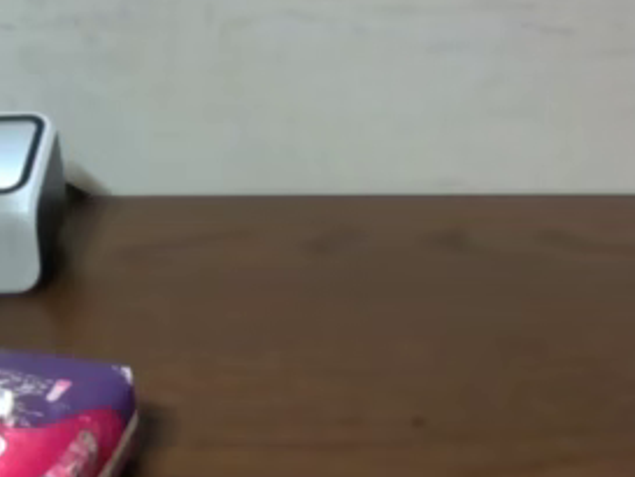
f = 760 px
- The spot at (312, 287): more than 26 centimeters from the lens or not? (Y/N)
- Y
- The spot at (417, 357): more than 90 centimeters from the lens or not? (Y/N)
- N
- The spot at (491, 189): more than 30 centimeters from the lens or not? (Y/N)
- Y
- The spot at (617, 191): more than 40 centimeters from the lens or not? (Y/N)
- Y
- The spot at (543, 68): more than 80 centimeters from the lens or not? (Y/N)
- N
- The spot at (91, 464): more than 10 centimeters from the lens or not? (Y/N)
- Y
